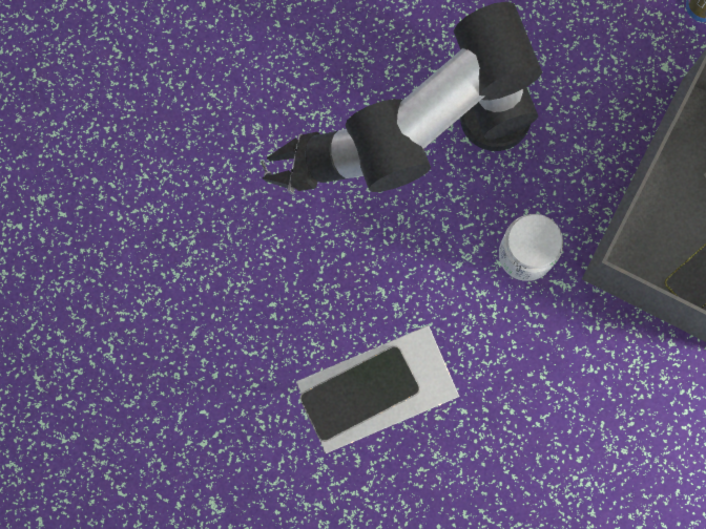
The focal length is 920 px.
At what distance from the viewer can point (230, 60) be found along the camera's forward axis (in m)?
1.571

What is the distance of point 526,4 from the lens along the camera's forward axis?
5.074 feet

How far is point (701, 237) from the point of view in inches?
57.47

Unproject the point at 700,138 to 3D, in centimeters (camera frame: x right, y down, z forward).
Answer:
(56.7, -20.7, 148.5)

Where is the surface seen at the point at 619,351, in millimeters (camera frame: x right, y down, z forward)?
(422, 137, 1444)

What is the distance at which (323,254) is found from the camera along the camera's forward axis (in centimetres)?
150.5

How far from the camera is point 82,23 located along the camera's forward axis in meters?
1.602

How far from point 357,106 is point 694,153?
559mm

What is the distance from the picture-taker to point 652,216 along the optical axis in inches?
57.91

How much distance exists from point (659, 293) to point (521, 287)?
240 mm

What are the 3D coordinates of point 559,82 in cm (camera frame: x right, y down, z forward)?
(34.4, -30.4, 152.1)

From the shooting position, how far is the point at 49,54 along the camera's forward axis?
1.597 metres

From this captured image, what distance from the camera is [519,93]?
1344mm

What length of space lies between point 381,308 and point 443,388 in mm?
293

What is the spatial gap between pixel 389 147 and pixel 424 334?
254mm

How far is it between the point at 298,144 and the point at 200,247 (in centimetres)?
29.6

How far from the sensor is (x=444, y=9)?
1.556 meters
